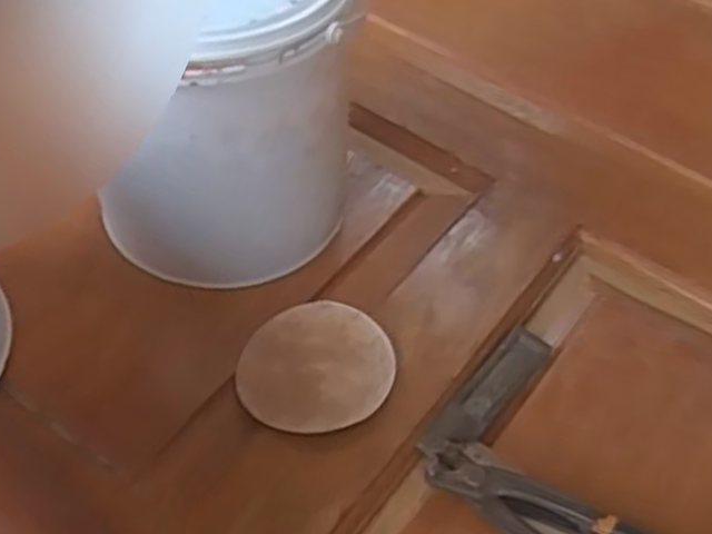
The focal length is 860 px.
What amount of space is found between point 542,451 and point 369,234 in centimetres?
20.4

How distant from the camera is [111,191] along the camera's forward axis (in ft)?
1.772

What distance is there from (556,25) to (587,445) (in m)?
0.449

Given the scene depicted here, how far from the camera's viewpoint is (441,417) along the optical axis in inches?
20.59

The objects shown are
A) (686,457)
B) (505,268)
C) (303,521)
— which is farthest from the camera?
(505,268)

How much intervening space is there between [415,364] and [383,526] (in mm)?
106

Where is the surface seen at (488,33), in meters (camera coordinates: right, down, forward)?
(0.128, -0.225, 0.825)

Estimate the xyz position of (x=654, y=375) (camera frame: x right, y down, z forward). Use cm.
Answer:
(19.5, 7.1, 55.2)

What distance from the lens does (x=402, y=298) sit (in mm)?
598

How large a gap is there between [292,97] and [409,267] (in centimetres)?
18.0

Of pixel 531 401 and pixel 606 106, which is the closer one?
pixel 531 401

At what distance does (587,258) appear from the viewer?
62.2 cm

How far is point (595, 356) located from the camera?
1.822ft

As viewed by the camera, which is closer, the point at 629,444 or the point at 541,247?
the point at 629,444

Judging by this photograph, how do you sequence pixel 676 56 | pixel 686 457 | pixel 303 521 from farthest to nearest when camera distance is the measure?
pixel 676 56 > pixel 686 457 > pixel 303 521

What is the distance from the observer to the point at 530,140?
26.56 inches

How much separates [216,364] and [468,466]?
0.815 feet

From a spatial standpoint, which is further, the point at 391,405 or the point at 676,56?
the point at 676,56

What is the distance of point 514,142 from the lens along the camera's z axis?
0.673 m

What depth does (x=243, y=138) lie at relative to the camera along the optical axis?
484 millimetres

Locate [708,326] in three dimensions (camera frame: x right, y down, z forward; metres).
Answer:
(0.244, 0.041, 0.585)

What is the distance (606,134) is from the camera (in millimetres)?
691

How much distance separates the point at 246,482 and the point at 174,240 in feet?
0.537
